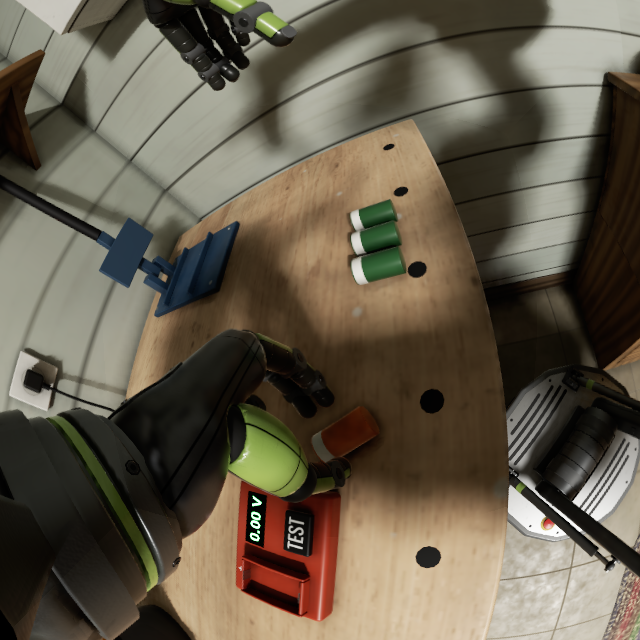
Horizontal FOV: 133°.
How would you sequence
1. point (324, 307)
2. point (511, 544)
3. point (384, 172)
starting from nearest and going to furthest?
point (324, 307) → point (384, 172) → point (511, 544)

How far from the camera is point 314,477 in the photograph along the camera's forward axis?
0.11m

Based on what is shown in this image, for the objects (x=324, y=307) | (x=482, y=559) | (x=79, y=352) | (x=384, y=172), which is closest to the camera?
(x=482, y=559)

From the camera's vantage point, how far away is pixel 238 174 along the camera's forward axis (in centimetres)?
59.4

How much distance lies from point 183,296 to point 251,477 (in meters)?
0.42

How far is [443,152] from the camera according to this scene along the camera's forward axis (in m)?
0.50

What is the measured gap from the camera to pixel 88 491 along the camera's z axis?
0.04 meters

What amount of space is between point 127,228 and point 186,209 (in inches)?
11.73

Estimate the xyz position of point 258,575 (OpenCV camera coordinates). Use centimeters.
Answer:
(-5.3, 21.9, 16.1)

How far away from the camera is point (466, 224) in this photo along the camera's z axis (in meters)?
0.68

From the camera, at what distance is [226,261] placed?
1.390ft

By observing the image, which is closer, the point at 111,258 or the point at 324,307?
the point at 324,307

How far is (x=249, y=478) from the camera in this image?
0.09m

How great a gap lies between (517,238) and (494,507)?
2.773 feet

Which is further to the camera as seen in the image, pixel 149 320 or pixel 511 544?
pixel 511 544

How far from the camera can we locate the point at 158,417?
0.07 metres

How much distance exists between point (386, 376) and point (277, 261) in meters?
0.22

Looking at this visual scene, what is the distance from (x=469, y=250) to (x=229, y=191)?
2.049 feet

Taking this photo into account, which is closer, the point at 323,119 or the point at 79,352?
the point at 79,352

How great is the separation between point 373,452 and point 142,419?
17.4 cm

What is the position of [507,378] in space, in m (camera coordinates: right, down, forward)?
(0.700, 0.219, 0.852)

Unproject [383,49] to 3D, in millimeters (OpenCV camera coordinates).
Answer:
(113, -481, 313)

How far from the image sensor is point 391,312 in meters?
0.24
